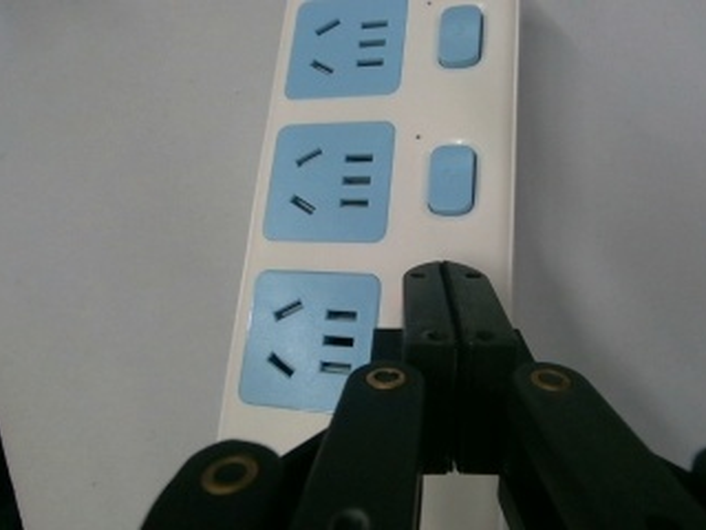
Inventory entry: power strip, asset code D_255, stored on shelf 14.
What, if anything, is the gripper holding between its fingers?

The gripper isn't holding anything; its fingers are closed together.

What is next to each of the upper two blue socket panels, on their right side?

A blue switch

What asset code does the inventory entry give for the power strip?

D_255

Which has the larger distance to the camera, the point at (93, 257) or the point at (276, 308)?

The point at (93, 257)

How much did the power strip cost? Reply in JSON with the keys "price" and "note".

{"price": null, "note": "The price can't be told from the photo."}

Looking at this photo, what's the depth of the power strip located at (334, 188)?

Around 5.0 inches

